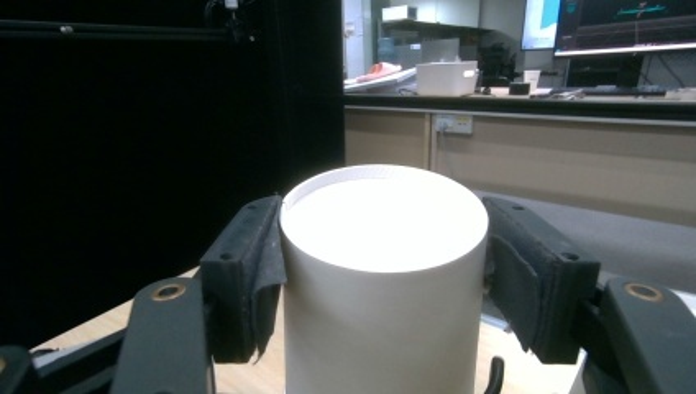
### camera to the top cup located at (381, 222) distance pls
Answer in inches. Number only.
3.5

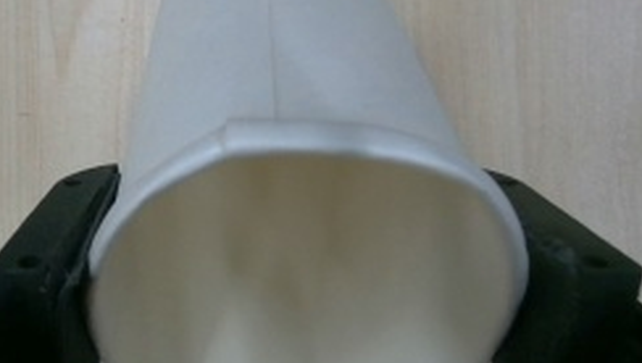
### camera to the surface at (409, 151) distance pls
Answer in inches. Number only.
2.5

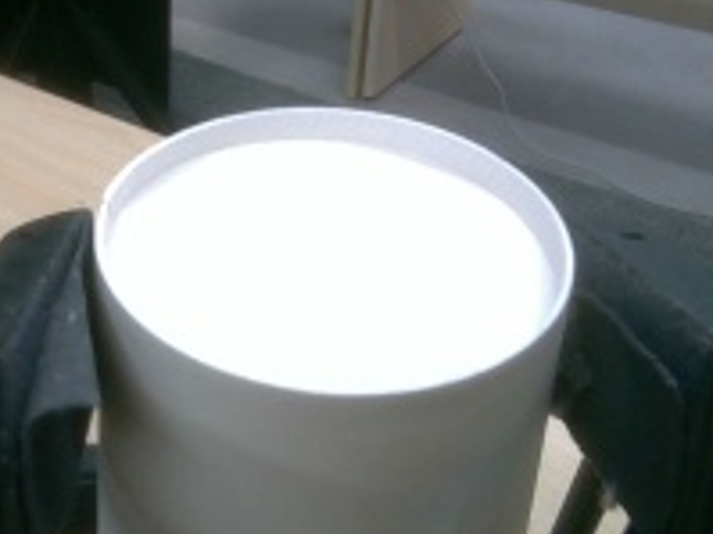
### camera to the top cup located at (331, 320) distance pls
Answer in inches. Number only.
3.1

